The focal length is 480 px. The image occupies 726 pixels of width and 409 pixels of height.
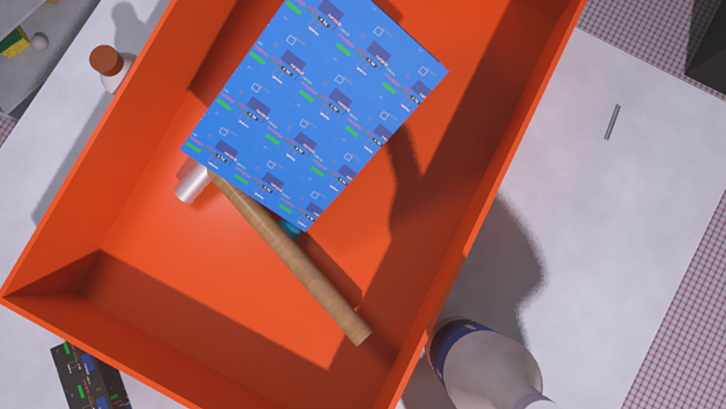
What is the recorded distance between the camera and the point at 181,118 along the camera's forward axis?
2.055 ft

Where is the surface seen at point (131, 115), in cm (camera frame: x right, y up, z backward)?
(-25.9, 9.9, -54.2)

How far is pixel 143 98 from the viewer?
54.7 cm

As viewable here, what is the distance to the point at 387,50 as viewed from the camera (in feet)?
1.482

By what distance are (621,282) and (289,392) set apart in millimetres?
419

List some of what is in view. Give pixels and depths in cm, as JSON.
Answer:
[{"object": "hammer", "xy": [280, 248], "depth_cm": 54.3}]

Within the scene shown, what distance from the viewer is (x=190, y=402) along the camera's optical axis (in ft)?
1.521

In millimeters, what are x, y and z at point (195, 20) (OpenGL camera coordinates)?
(-197, 217, -571)

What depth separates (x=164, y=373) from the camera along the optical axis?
498 mm

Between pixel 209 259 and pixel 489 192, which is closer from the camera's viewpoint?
pixel 489 192

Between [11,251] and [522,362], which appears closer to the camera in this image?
[522,362]

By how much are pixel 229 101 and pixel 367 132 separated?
5.44 inches

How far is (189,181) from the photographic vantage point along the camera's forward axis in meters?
0.575

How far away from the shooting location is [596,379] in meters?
0.571

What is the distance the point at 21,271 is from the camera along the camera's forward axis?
49.2 cm

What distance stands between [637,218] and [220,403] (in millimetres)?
528

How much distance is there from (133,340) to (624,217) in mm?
598
